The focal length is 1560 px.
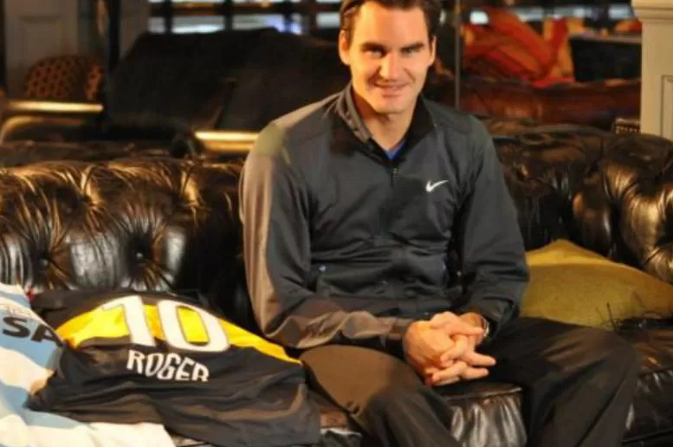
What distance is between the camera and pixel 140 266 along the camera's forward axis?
3.42m

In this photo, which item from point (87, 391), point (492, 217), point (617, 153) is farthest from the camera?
point (617, 153)

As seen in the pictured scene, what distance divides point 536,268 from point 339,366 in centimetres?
76

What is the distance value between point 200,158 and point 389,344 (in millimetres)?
938

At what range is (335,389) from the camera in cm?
291

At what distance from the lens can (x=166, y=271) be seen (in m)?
3.42

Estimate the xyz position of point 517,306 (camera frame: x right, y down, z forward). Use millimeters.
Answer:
(379, 173, 3273)

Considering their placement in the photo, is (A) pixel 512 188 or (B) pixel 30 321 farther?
(A) pixel 512 188

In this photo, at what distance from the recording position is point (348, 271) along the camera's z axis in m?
3.19

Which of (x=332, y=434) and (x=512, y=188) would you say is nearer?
(x=332, y=434)

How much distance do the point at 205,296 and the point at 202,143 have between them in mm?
1465

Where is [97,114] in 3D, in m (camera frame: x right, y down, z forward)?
(-1.00, -0.46, 6.51)

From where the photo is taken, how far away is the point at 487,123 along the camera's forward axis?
4.35 m

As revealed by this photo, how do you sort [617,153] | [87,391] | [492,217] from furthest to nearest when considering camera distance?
[617,153]
[492,217]
[87,391]

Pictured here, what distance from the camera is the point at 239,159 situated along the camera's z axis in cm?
371

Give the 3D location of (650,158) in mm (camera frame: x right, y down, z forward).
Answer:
(776, -162, 3863)

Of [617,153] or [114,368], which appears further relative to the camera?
[617,153]

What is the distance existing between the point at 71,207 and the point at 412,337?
34.5 inches

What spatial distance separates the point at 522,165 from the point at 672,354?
792mm

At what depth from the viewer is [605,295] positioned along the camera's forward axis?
136 inches

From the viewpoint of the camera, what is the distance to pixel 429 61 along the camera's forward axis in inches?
127

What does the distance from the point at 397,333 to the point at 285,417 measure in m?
0.31

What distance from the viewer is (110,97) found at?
6547 mm
